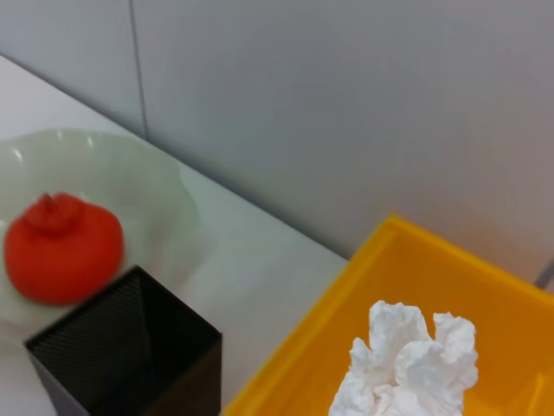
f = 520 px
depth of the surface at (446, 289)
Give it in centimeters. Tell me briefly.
The surface at (446, 289) is at a depth of 33.6 cm.

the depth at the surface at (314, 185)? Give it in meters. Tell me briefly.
From the lens, the surface at (314, 185) is about 0.443 m away.

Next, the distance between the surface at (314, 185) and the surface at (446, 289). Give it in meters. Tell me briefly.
Measured point to point, the surface at (314, 185) and the surface at (446, 289) are 0.150 m apart.

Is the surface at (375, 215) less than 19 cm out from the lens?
no

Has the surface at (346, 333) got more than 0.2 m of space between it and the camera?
yes

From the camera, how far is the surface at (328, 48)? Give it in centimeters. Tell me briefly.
Looking through the camera, the surface at (328, 48) is about 35.8 cm away.

